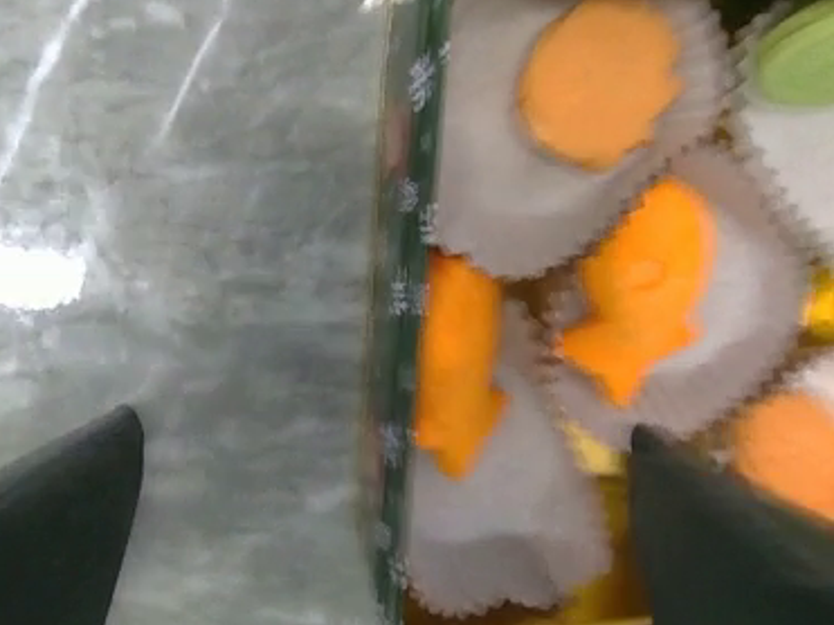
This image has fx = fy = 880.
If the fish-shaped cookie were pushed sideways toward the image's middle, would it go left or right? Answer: Left.
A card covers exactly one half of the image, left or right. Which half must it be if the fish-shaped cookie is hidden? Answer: Right.
